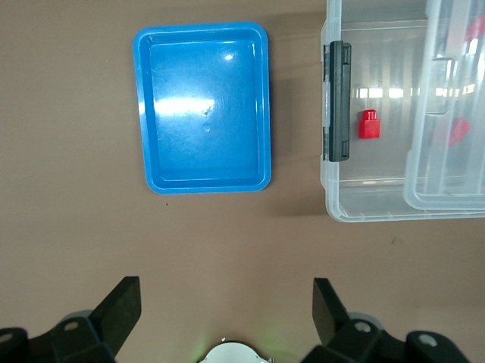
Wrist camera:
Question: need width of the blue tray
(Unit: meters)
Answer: 0.262 metres

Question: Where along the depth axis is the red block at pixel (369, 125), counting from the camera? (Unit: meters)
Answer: 0.579 metres

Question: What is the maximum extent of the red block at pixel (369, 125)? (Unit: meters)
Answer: 0.057 metres

